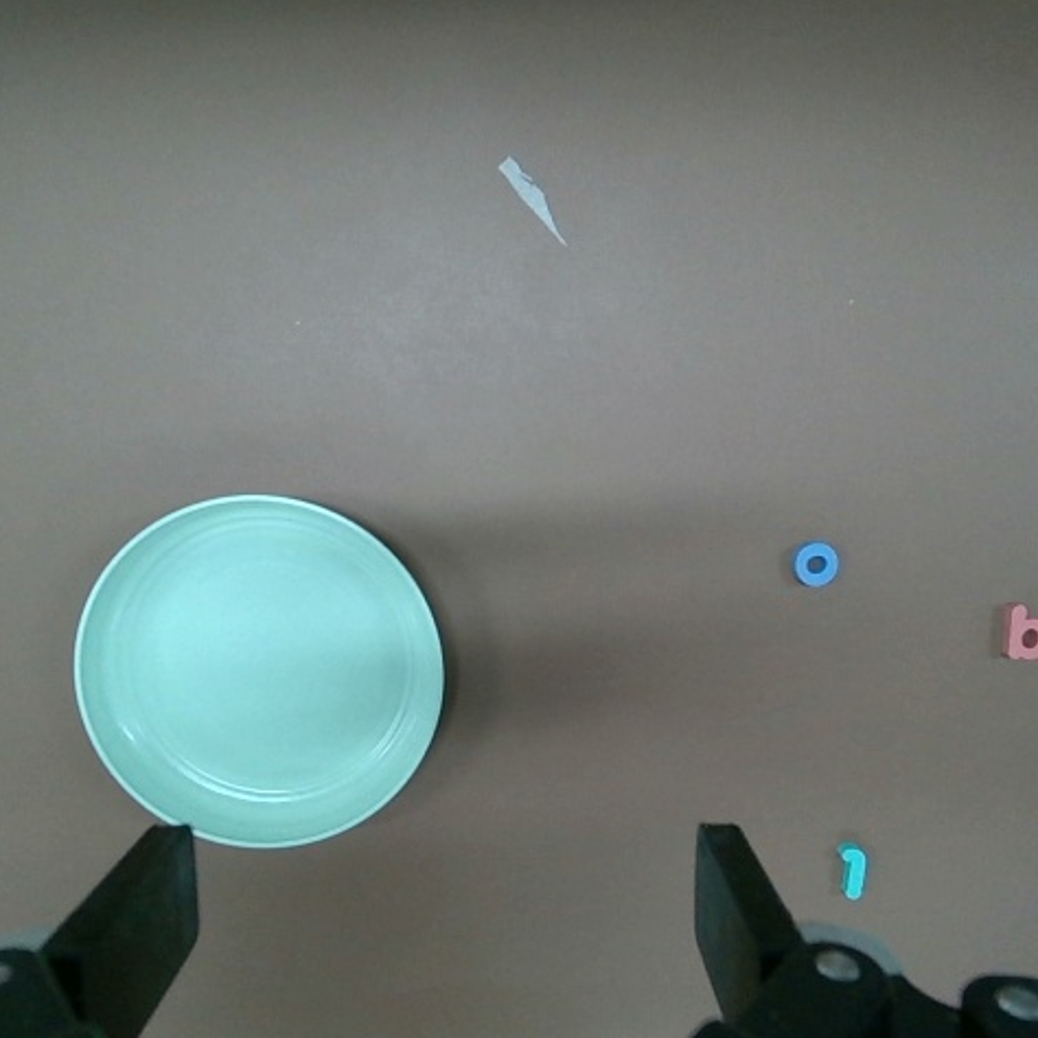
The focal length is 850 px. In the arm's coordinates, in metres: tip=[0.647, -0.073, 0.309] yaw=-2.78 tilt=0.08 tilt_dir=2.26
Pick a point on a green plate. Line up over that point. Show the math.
Green plate: pixel (259, 644)
Where the gripper would land: (469, 542)
Gap right in the picture ≈ -0.119 m
Gap up in the picture ≈ -0.055 m
Picture right, in the arm's axes = (cos(yaw), sin(yaw)) = (cos(-2.78), sin(-2.78)) = (-0.935, -0.354)
Picture up, in the arm's axes = (-sin(yaw), cos(yaw)) = (0.354, -0.935)
Move = gap right × picture right + gap up × picture up = -0.119 × (-0.935, -0.354) + (-0.055) × (0.354, -0.935) = (0.092, 0.094) m
New position = tip + move = (0.647, -0.073) + (0.092, 0.094) = (0.739, 0.021) m
Distance to move = √(0.092² + 0.094²) = 0.132 m
Lined up already (within 0.02 m)? 0.132 ≥ 0.02, so no
